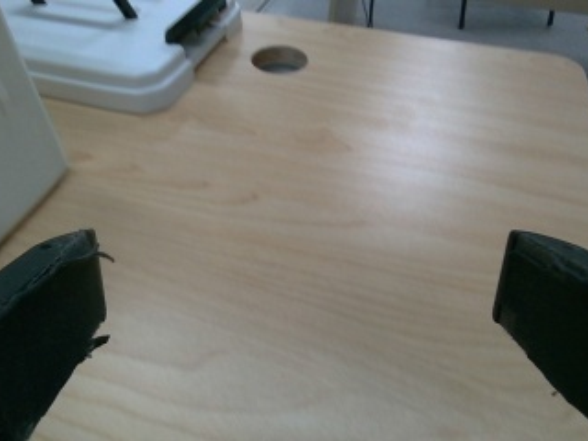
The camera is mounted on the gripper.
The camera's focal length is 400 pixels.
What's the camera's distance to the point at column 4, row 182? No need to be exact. About 19 centimeters.
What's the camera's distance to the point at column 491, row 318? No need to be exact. About 20 centimeters.
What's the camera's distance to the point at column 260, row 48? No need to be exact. About 35 centimeters.
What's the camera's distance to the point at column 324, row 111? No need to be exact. About 30 centimeters.
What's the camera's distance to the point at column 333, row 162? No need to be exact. About 26 centimeters.
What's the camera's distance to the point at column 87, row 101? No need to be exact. About 29 centimeters.
